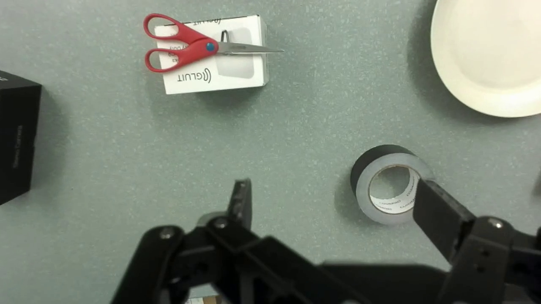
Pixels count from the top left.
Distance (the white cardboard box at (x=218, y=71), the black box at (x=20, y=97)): 33.8 cm.
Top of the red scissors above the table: 10.3 cm.
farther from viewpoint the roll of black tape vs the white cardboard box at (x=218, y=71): The roll of black tape.
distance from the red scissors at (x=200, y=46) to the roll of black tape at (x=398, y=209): 37.9 cm.
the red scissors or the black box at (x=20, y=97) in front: The red scissors.
